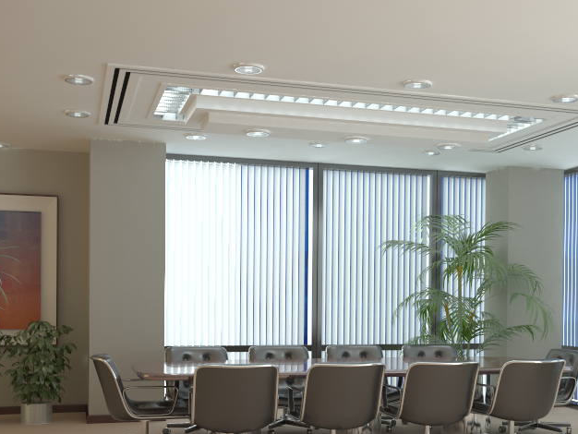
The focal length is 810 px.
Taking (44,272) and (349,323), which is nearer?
(44,272)

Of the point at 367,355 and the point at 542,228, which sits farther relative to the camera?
the point at 542,228

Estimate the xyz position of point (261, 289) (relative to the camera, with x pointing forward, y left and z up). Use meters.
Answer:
(10.01, 0.33, -0.89)

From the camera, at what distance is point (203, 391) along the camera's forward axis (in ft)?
20.1

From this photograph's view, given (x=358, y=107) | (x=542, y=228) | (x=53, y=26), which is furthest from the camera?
(x=542, y=228)

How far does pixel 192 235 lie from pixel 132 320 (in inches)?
57.9

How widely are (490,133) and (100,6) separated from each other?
13.6 ft

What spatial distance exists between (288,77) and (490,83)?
5.15 feet

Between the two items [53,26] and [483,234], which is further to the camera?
[483,234]

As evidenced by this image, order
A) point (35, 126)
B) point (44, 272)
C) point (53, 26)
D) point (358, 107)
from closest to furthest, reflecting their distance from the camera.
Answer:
point (53, 26)
point (358, 107)
point (35, 126)
point (44, 272)

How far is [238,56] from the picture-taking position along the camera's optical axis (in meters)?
5.87

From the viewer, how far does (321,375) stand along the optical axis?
6254mm

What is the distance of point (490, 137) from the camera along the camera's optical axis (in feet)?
26.1

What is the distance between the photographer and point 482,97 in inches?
269

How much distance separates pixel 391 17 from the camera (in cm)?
500

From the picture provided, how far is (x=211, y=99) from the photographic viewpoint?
23.1ft

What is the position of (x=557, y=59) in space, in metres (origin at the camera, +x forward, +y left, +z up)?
(5.75, -1.87, 1.09)

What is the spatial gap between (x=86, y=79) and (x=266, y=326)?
4458mm

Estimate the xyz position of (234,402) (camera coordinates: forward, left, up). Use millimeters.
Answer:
(6111, 420, -1406)

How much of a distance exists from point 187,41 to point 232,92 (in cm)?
149

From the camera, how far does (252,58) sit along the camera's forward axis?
19.4 feet

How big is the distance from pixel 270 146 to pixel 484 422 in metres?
3.80

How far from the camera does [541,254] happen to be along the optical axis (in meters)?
10.2
